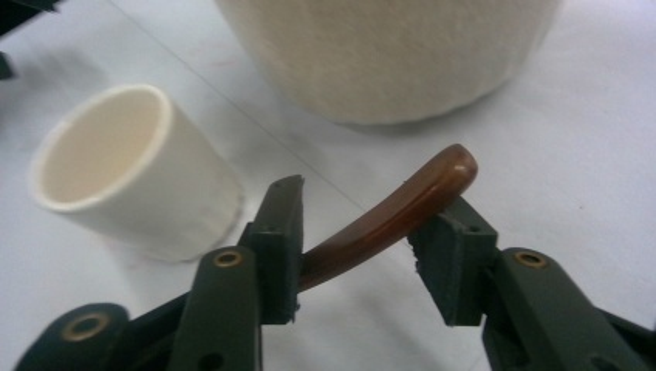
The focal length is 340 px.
Looking through the camera, pixel (511, 207) is about 15 cm away.
distance from pixel (355, 40) to pixel (98, 274) is roughly 19 cm
In camera coordinates, pixel (463, 336) has a depth of 13 cm.
Measured from the camera, pixel (355, 40) is 12 cm away.
The segment joining pixel (140, 339) and pixel (511, 207) has a length of 15 cm.
Of the two, pixel (624, 138) and pixel (140, 339), the one nearest the camera is pixel (140, 339).
